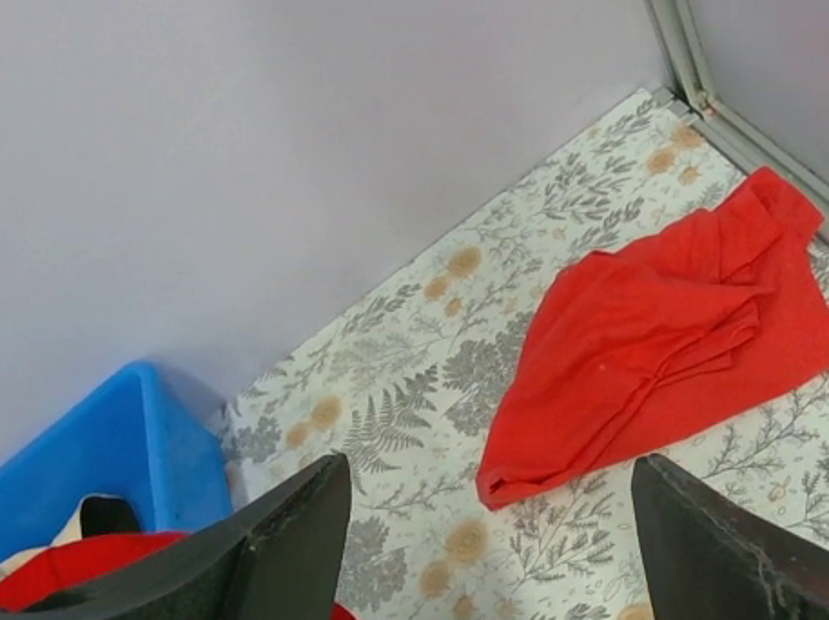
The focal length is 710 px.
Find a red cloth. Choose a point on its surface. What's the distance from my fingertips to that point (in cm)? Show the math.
Where the fingertips would meet: at (491, 472), depth: about 14.9 cm
Red cloth: at (672, 334), depth: about 55.4 cm
Ahead = object depth - fingertip depth = 55.4 - 14.9 = 40.5 cm
Right of the fingertips: about 13.9 cm
Down from the fingertips: about -5.7 cm
Total distance = sqrt(ahead^2 + right^2 + down^2) = sqrt(40.5^2 + 13.9^2 + (-5.7)^2) = 43.2 cm
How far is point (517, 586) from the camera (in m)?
0.555
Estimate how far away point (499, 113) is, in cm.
70.5
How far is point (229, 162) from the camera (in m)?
0.634
